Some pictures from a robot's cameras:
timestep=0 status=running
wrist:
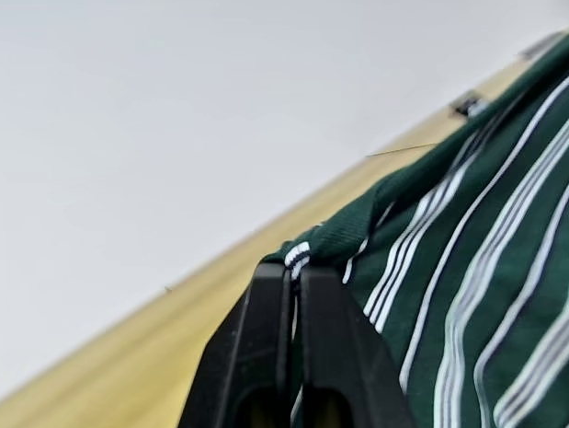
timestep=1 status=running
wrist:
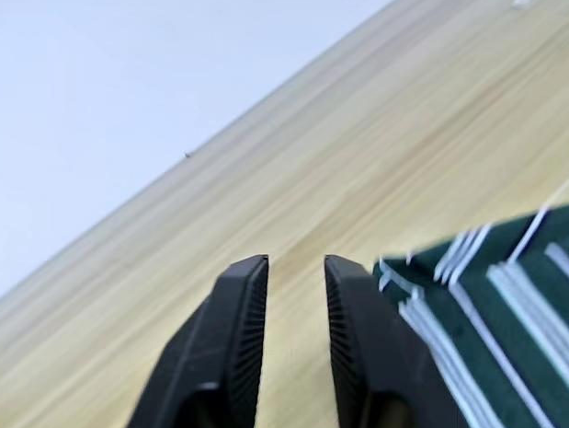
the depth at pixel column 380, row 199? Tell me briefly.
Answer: Around 0.251 m.
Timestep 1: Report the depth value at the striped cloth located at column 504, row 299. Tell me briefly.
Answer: Close to 0.164 m.
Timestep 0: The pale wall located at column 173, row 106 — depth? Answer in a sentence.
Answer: I'd estimate 0.544 m.
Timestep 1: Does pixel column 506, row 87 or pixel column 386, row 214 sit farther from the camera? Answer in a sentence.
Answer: Pixel column 506, row 87 is farther.
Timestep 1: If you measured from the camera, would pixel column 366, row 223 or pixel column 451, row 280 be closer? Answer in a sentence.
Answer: The nearer one is pixel column 451, row 280.
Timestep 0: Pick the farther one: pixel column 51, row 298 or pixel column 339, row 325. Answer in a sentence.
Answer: That's pixel column 51, row 298.
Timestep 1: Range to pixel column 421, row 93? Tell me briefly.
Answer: 0.339 m.
